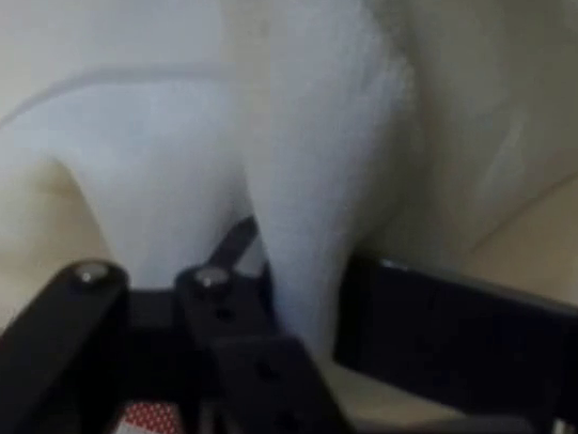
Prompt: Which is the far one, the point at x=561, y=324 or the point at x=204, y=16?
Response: The point at x=204, y=16.

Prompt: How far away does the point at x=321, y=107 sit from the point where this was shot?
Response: 6 in.

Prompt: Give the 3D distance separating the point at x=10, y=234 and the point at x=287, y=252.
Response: 3 in.

